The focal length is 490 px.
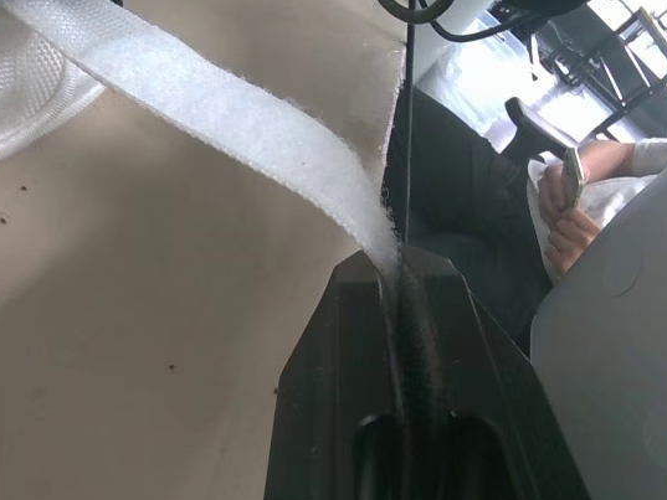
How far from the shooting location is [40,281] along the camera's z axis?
11.5 cm

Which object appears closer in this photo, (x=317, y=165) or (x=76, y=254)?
(x=317, y=165)

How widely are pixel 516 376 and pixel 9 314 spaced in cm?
10.4

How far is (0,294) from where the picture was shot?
10.8cm

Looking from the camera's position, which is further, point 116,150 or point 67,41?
point 116,150

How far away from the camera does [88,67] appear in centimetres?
8.0

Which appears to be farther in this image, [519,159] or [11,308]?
[519,159]

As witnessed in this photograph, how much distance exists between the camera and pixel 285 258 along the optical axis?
0.160 m

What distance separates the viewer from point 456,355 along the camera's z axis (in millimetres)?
63

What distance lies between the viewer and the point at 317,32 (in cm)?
26.8

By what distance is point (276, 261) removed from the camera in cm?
15.7

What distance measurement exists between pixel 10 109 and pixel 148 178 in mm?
38

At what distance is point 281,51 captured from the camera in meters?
0.235

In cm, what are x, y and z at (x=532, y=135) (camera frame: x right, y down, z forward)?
(42.2, -24.3, 102.0)

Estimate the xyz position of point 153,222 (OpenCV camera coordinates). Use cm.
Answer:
(-5.1, -0.8, 14.0)

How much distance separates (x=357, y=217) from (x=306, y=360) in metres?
0.023

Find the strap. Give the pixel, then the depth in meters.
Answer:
(195,103), 0.079 meters
